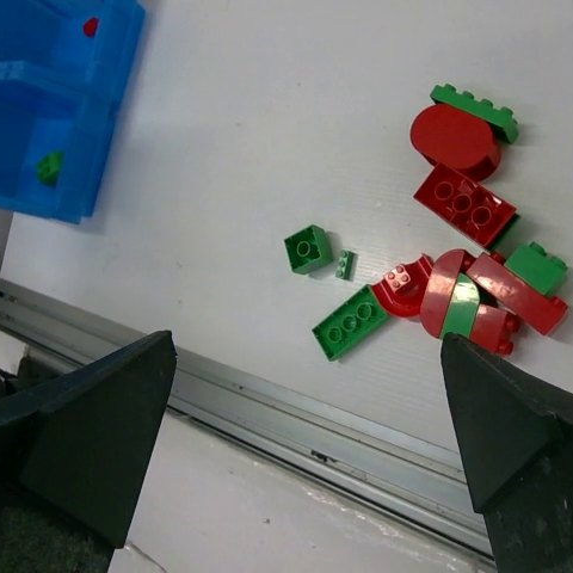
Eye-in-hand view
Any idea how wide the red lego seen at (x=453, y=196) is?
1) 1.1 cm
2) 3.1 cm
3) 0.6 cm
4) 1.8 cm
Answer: 2)
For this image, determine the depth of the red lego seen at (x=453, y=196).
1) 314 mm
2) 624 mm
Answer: 1)
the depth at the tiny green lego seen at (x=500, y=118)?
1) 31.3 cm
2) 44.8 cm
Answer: 1)
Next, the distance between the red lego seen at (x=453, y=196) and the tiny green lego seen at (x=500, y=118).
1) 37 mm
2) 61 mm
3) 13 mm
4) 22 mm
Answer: 2)
